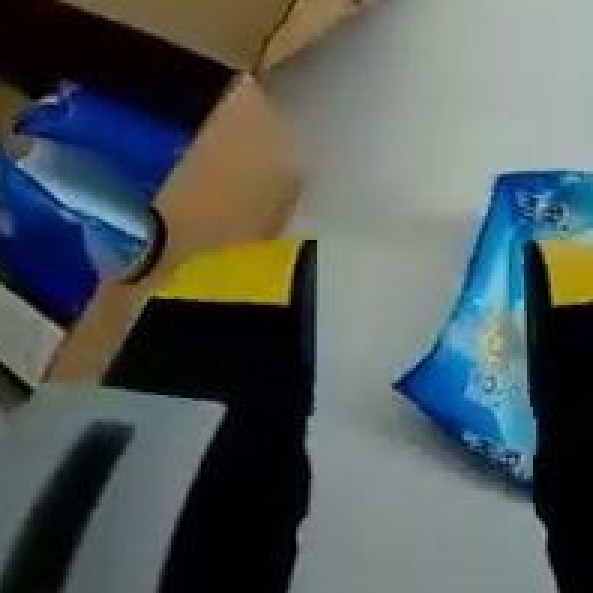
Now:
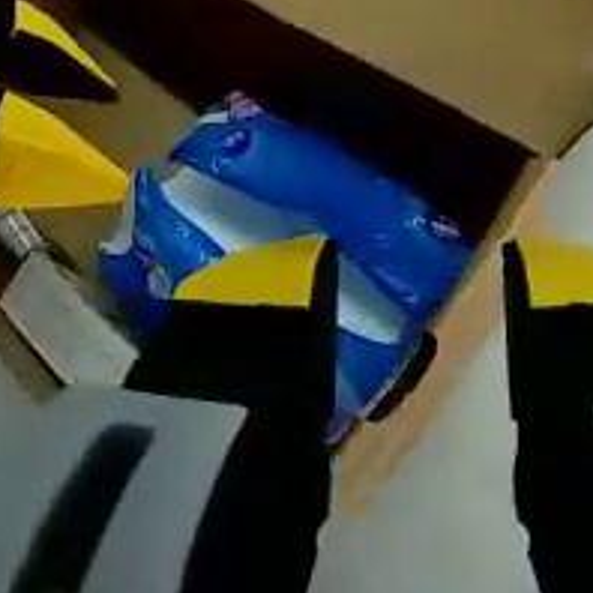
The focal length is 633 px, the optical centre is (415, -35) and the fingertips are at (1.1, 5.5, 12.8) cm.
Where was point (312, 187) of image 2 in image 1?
[113, 132]
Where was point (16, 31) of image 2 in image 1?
out of view
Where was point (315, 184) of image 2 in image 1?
[115, 130]
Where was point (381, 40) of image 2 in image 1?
[163, 17]
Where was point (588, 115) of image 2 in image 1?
[268, 34]
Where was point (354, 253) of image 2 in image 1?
[139, 177]
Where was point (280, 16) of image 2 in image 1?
[91, 11]
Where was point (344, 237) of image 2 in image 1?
[132, 167]
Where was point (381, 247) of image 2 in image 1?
[157, 168]
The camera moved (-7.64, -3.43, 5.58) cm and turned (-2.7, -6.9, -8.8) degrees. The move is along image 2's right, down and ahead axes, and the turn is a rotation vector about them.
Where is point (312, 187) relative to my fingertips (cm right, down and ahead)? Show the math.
In image 1: (113, 132)
Lens distortion: noticeable, but triangulation still works here
With the camera's turn undone = (113, 132) rotated by (2.7, 6.9, 8.8) degrees = (186, 54)
Parallax in y = 54 − 187 = -133 px
Pixels from centre = 54 − (-35) = 89 px
Depth = (focal length × move down − pixels from centre × move ahead) ÷ parallax = (633 × (-3.43) − 89 × 5.58) ÷ (-133) = (-2171.19 − 496.62) ÷ (-133) = -2667.81 ÷ (-133) = 20.1 cm
Right of the camera ≈ -3.4 cm
Down from the camera ≈ 7.5 cm
From the fingertips = (right, down, depth) − fingertips = (-3.4, 7.5, 20.1) − (1.1, 5.5, 12.8) = (-4.5, 2.0, 7.3) cm
Between the fingers? no
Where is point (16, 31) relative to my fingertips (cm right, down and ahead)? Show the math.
In image 1: out of view, so can't triangulate
Estimated depth ≈ 17.8 cm
Right of the camera ≈ -13.2 cm
Down from the camera ≈ 2.2 cm
From the fingertips = (right, down, depth) − fingertips = (-13.2, 2.2, 17.8) − (1.1, 5.5, 12.8) = (-14.3, -3.3, 5.0) cm
Between the fingers? no
